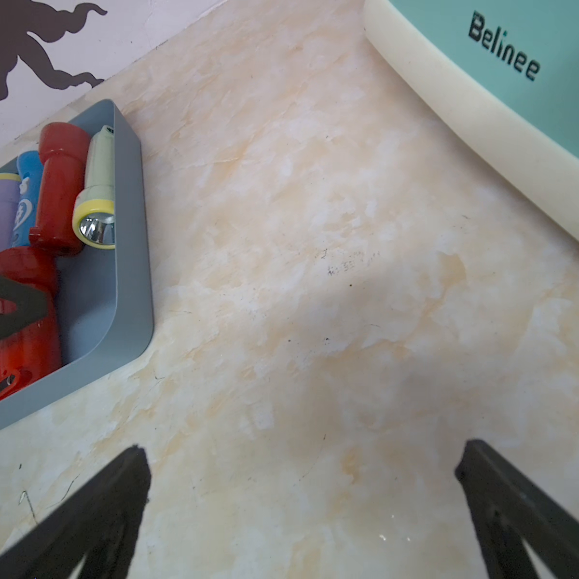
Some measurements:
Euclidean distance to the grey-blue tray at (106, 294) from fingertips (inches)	10.2
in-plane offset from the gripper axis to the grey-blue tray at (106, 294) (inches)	left 7.0, then down 1.9
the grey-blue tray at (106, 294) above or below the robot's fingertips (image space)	above
